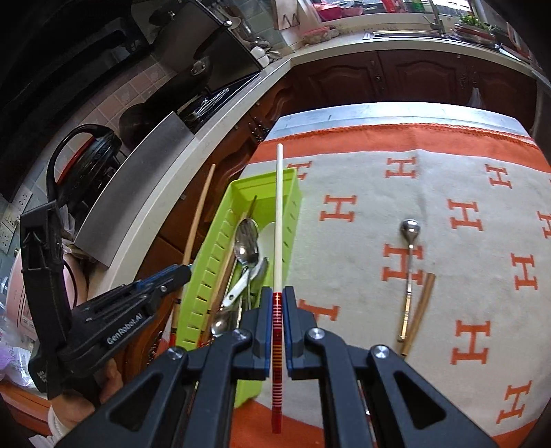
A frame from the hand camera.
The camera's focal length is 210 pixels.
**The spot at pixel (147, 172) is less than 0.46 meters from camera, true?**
Yes

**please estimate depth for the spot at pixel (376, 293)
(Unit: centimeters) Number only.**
19

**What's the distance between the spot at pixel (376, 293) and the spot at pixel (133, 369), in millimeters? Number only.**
465

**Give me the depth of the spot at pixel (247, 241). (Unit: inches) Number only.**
11

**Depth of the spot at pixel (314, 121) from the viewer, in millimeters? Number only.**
422

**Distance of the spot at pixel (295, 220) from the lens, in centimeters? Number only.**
28

